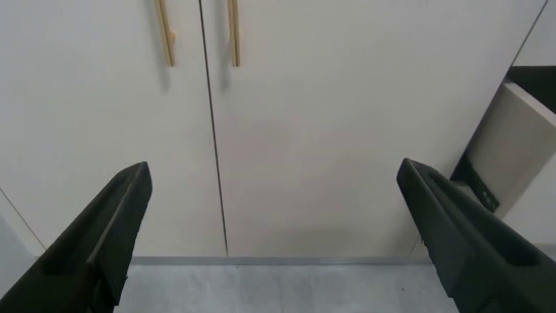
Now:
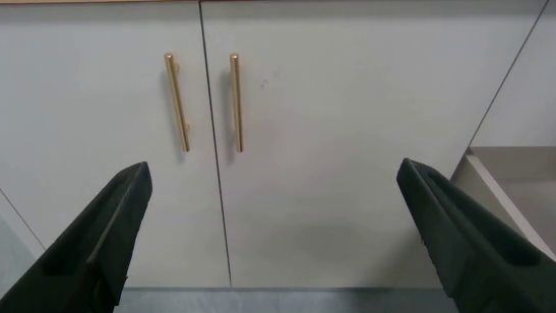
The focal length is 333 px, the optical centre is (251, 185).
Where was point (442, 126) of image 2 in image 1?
[481, 36]
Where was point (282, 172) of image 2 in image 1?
[286, 100]
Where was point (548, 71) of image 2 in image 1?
out of view
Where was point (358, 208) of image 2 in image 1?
[374, 153]
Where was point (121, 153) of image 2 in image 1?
[92, 72]
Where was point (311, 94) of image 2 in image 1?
out of view
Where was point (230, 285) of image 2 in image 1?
[226, 254]
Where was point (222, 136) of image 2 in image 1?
[213, 48]
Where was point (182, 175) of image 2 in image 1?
[167, 104]
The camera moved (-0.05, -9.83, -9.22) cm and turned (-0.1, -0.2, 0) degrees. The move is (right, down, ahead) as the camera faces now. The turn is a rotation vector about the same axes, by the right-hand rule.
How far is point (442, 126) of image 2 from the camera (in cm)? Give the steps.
Same point in image 1: (481, 36)
Lens distortion: small
Without the rotation = (481, 36) rotated by (0.1, 0.2, 0) degrees = (483, 35)
Parallax in y = 35 - 126 = -91 px
Pixels from centre = 35 - 185 = -150 px
Depth = (focal length * move down - pixels from centre * move ahead) / parallax = (333 * (-9.83) - (-150) * (-9.22)) / (-91) = (-3273.39 - 1383) / (-91) = -4656.39 / (-91) = 51.2 cm
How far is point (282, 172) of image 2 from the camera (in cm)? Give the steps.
Same point in image 1: (286, 100)
Lens distortion: small
Without the rotation = (286, 100) rotated by (0.1, 0.2, 0) degrees = (287, 99)
Parallax in y = 99 - 172 = -73 px
Pixels from centre = 99 - 185 = -86 px
Depth = (focal length * move down - pixels from centre * move ahead) / parallax = (333 * (-9.83) - (-86) * (-9.22)) / (-73) = (-3273.39 - 792.92) / (-73) = -4066.31 / (-73) = 55.7 cm
